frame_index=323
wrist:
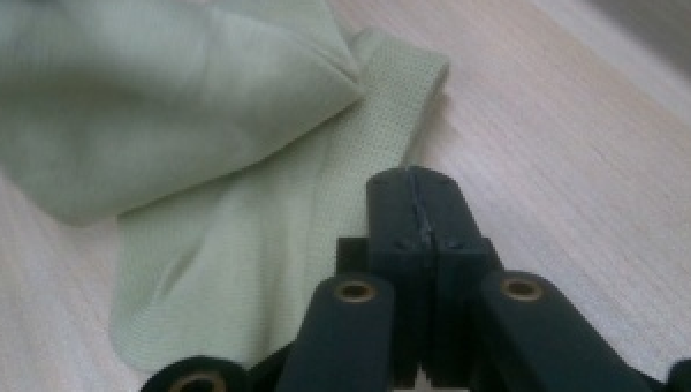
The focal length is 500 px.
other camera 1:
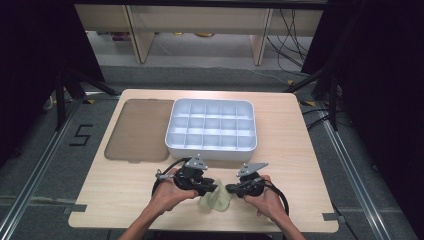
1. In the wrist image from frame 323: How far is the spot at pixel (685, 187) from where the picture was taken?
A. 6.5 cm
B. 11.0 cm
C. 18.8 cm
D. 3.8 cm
B
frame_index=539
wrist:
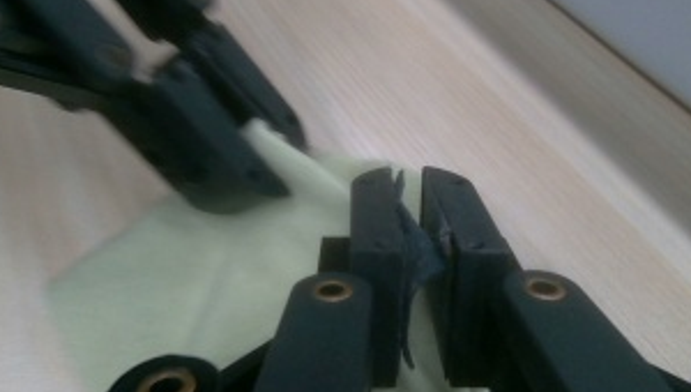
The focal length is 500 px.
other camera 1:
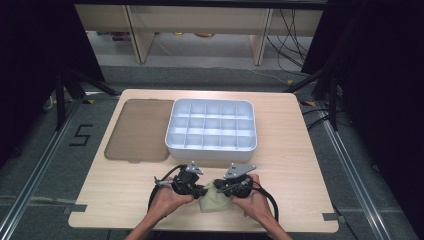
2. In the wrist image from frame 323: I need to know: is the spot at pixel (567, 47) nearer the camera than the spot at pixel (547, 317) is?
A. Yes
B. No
B
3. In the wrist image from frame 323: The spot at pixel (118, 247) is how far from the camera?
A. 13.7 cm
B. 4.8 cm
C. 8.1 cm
A
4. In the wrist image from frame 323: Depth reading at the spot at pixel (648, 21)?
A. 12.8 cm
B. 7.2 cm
A
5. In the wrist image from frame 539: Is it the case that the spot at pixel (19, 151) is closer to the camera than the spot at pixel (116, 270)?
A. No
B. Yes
A
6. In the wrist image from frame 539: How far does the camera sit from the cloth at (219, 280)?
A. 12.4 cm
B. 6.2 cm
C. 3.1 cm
A
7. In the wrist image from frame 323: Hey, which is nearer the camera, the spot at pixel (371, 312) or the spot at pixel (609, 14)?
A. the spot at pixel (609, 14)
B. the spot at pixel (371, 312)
B
